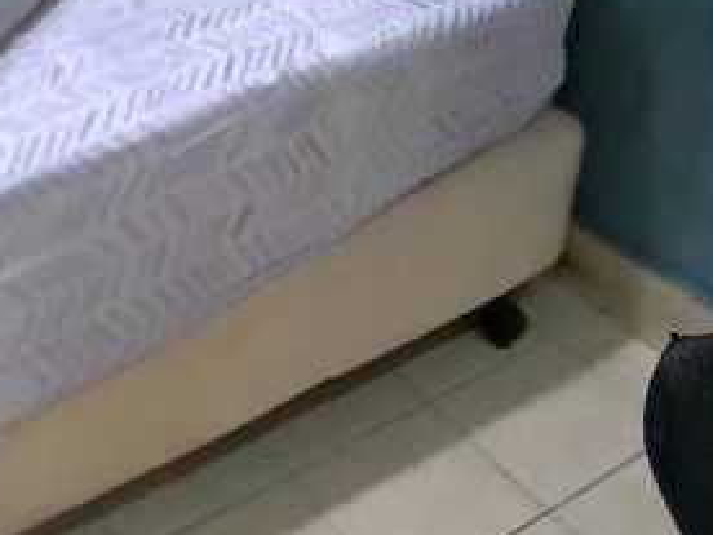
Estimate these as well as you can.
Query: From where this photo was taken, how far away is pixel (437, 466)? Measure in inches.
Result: 41.7 in.
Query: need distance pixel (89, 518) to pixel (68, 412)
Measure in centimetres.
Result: 21.1 cm.
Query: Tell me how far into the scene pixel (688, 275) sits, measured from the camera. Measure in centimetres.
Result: 114.3 cm.
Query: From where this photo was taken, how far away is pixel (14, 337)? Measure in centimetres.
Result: 77.4 cm.
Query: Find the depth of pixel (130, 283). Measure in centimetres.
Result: 81.9 cm.
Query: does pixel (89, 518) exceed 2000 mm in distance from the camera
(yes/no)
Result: No.
